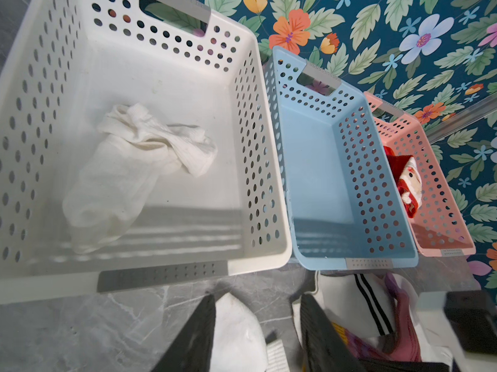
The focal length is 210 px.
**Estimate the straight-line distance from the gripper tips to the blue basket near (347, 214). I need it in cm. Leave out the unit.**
31.5

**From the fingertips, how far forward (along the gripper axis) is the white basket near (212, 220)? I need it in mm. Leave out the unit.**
143

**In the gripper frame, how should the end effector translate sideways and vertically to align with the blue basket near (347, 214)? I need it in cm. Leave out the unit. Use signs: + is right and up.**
[15.2, -12.2]

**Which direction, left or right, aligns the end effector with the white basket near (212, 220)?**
left

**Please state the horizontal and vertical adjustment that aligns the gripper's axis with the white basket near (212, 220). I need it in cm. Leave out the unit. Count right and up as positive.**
[-5.8, -5.8]

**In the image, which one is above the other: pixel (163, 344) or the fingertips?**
the fingertips

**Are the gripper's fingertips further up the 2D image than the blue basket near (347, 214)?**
no

